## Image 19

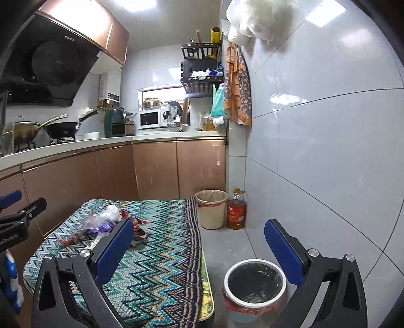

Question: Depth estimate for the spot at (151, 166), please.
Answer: The spot at (151, 166) lies at roughly 1.49 m from the camera.

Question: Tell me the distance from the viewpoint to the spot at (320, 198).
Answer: The distance between the lens and the spot at (320, 198) is 0.35 m.

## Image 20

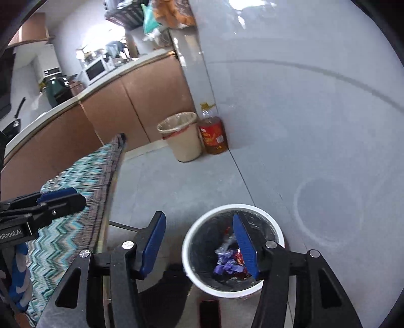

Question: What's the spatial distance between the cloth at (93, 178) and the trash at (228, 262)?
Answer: The vector from the cloth at (93, 178) to the trash at (228, 262) has a length of 0.47 m.

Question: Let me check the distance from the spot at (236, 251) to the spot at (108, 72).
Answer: The distance separating the spot at (236, 251) and the spot at (108, 72) is roughly 1.94 m.

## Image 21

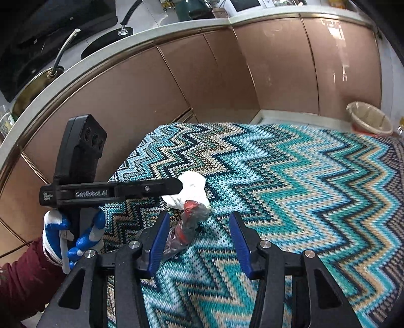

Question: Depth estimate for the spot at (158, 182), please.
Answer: Looking through the camera, the spot at (158, 182) is about 0.14 m away.

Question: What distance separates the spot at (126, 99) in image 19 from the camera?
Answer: The camera's distance to the spot at (126, 99) in image 19 comes out to 1.85 m.

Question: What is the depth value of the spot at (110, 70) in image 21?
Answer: Along the camera's viewing axis, the spot at (110, 70) in image 21 is 0.33 m out.

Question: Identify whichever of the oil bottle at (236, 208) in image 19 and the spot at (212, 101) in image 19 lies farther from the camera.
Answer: Measured from the camera, the farther of the oil bottle at (236, 208) in image 19 and the spot at (212, 101) in image 19 is the spot at (212, 101) in image 19.

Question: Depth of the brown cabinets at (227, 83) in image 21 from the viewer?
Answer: The brown cabinets at (227, 83) in image 21 has a depth from the camera of 0.72 m.

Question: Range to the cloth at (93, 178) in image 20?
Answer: From the look of it, the cloth at (93, 178) in image 20 is 0.34 m from the camera.

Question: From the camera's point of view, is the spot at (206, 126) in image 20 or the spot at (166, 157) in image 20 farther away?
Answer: Of the spot at (166, 157) in image 20 and the spot at (206, 126) in image 20, the one sitting further away is the spot at (166, 157) in image 20.

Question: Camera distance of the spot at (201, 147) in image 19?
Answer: The distance from the camera to the spot at (201, 147) in image 19 is 1.43 m.

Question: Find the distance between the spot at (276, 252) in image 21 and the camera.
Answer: From where the picture was taken, the spot at (276, 252) in image 21 is about 0.07 m away.

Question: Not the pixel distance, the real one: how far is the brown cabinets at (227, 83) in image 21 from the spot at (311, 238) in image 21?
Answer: The distance of the brown cabinets at (227, 83) in image 21 from the spot at (311, 238) in image 21 is about 0.83 m.

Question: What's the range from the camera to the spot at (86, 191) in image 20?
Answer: The distance between the lens and the spot at (86, 191) in image 20 is 0.31 m.

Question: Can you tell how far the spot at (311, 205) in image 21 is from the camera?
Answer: The distance from the camera to the spot at (311, 205) in image 21 is 0.10 m.

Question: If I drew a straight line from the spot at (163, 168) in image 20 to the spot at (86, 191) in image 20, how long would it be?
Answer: The real-world distance between the spot at (163, 168) in image 20 and the spot at (86, 191) in image 20 is approximately 0.83 m.

